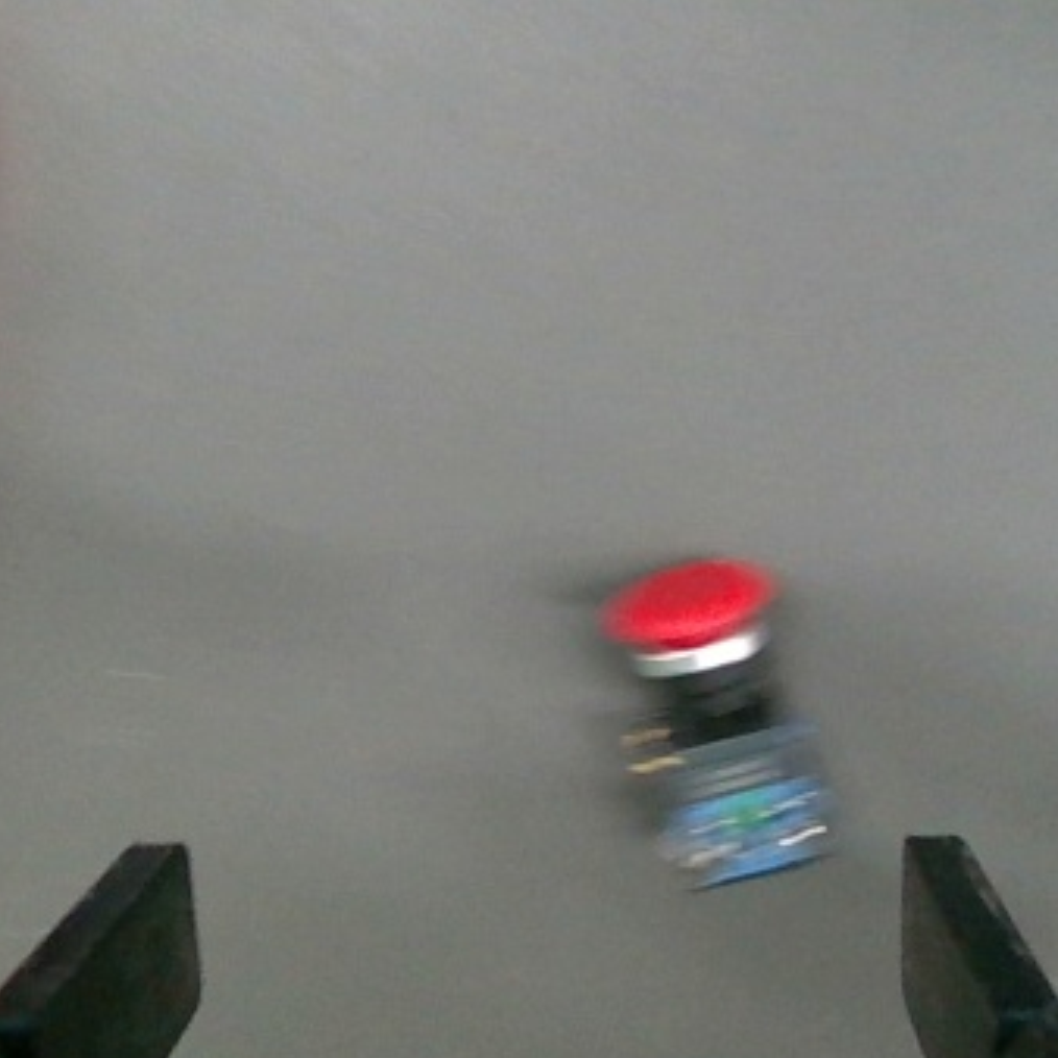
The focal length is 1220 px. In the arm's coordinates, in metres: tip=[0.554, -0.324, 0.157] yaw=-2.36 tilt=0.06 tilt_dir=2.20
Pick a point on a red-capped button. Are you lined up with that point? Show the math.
Red-capped button: pixel (687, 605)
Going straight down, the gripper lands at: (597, 601)
Gap right in the picture ≈ 0.023 m
Gap up in the picture ≈ 0.005 m
Picture right, in the arm's axes = (cos(yaw), sin(yaw)) = (cos(-2.36), sin(-2.36)) = (-0.710, -0.704)
Picture up, in the arm's axes = (-sin(yaw), cos(yaw)) = (0.704, -0.710)
Move = gap right × picture right + gap up × picture up = 0.023 × (-0.710, -0.704) + 0.005 × (0.704, -0.710) = (-0.013, -0.020) m
New position = tip + move = (0.554, -0.324) + (-0.013, -0.020) = (0.541, -0.344) m
Length of the move = √((-0.013)² + (-0.020)²) = 0.024 m
Lined up (within 0.02 m)? 0.024 ≥ 0.02, so no
